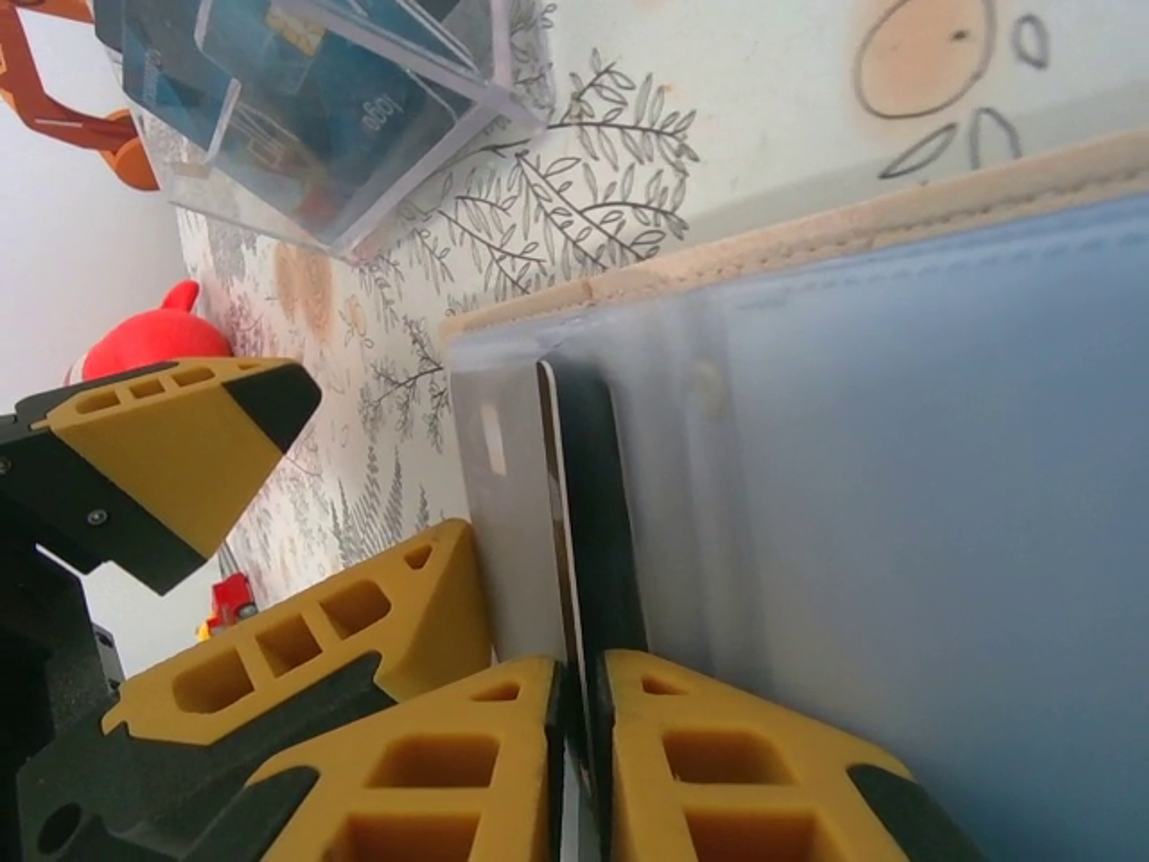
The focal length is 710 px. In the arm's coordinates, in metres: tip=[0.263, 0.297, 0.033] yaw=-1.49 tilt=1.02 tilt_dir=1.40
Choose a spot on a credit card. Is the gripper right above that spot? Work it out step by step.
Credit card: pixel (586, 521)
Going straight down, the gripper lands at: (586, 685)
Offset right in the image ~ -0.009 m
Offset up in the image ~ 0.019 m
Image right, in the arm's axes = (cos(yaw), sin(yaw)) = (cos(-1.49), sin(-1.49)) = (0.081, -0.997)
Image up, in the arm's axes = (-sin(yaw), cos(yaw)) = (0.997, 0.081)
Move = offset right * image right + offset up * image up = -0.009 * (0.081, -0.997) + 0.019 * (0.997, 0.081) = (0.018, 0.011) m
Target = tip + move = (0.263, 0.297) + (0.018, 0.011) = (0.281, 0.308) m
Distance to move = sqrt(0.018**2 + 0.011**2) = 0.021 m
Lined up (within 0.02 m)? 0.021 >= 0.02, so no
